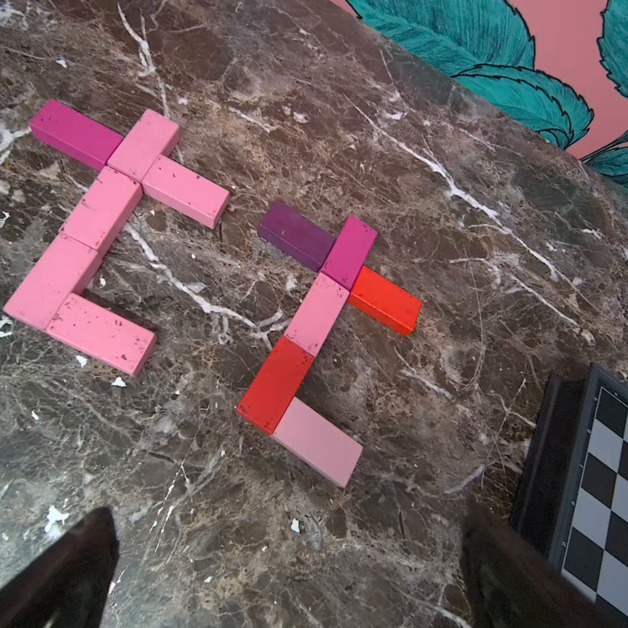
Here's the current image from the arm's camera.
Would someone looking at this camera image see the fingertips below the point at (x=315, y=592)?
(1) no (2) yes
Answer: (1)
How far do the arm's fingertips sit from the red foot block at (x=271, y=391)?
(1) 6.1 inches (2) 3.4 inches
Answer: (1)
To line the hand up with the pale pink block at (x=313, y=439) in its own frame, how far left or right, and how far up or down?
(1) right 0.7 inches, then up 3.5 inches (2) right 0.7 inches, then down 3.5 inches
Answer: (2)
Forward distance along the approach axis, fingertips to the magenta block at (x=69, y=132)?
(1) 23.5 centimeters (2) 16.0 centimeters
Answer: (1)
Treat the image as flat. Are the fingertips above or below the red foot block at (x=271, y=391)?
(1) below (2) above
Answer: (1)
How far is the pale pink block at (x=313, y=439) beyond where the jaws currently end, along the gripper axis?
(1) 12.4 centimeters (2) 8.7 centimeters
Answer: (1)
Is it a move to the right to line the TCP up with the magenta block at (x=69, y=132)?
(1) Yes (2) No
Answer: (2)
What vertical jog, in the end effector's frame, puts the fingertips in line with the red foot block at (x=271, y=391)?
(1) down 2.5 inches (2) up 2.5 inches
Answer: (1)
